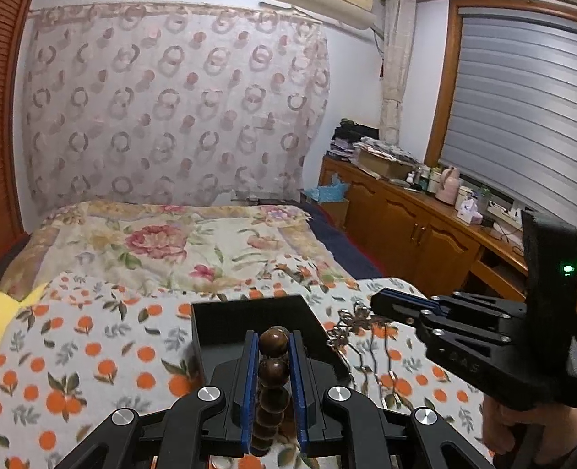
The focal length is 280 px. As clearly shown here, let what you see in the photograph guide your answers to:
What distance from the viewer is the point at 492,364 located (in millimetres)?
110

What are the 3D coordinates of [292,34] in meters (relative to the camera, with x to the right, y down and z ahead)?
(0.056, -1.557, 1.773)

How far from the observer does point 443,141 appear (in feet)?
5.92

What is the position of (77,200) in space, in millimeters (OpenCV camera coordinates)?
(-1535, -302, 1638)

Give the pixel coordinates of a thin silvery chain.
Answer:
(354, 323)

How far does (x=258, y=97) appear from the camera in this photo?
1.92 m

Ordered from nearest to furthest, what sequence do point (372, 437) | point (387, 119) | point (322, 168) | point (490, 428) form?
point (372, 437)
point (490, 428)
point (387, 119)
point (322, 168)

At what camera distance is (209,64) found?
167.3 cm

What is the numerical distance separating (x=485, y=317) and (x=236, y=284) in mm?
771

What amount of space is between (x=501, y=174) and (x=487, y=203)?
24.3cm

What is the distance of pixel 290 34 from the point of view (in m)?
1.77

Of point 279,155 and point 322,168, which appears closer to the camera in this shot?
point 279,155

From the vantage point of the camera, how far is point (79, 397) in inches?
7.29

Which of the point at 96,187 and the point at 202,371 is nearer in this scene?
the point at 202,371

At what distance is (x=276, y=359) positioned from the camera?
108mm

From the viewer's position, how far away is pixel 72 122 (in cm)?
140.3

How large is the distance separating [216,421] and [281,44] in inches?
89.92

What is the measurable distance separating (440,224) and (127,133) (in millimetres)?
2051
